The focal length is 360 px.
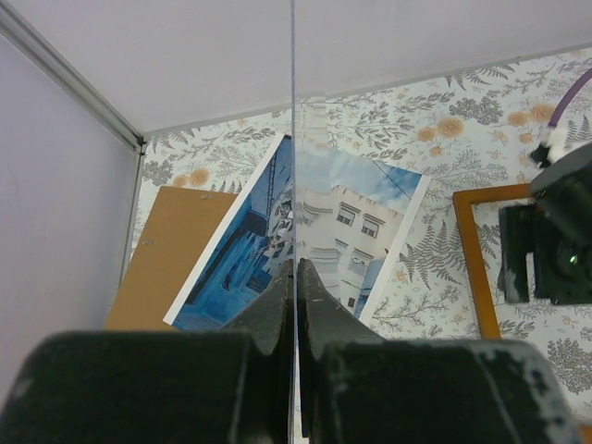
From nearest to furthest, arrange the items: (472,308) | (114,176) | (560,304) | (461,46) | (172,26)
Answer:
(560,304), (472,308), (172,26), (461,46), (114,176)

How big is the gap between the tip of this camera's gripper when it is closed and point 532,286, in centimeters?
33.0

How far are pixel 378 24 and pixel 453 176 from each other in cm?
27.5

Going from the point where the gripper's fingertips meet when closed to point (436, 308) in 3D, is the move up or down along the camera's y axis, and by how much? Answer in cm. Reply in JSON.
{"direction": "down", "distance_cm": 10.1}

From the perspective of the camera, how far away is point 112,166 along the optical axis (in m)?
0.737

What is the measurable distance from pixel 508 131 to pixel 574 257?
355mm

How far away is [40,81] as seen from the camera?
1.938ft

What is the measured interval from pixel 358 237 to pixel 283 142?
0.240m

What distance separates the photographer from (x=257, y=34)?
1.945 ft

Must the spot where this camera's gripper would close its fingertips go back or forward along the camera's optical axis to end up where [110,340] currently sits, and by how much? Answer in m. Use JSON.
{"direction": "back", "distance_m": 0.115}

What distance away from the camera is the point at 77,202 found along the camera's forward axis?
637mm

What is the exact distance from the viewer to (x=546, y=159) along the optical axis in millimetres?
342

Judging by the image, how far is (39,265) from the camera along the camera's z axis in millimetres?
550

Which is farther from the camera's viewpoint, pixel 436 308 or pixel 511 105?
pixel 511 105

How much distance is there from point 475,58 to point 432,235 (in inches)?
13.82

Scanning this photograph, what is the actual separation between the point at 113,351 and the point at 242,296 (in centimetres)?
55.7

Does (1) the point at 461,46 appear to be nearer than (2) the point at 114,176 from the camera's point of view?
Yes

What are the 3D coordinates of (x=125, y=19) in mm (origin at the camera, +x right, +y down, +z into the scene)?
(-275, -317, 560)

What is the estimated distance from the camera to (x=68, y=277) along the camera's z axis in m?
0.598

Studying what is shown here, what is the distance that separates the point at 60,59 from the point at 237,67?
0.973 ft

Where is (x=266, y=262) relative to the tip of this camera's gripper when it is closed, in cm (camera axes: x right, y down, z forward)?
(-5.4, 4.4, 44.0)

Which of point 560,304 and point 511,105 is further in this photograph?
point 511,105

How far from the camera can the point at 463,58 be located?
65.0 cm

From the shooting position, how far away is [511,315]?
1.583 feet

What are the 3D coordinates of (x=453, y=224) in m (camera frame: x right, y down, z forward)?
(0.231, 0.002, 0.550)

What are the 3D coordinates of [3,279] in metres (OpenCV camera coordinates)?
(-0.411, 0.078, 0.494)

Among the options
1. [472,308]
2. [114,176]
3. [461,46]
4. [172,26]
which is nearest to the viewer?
[472,308]
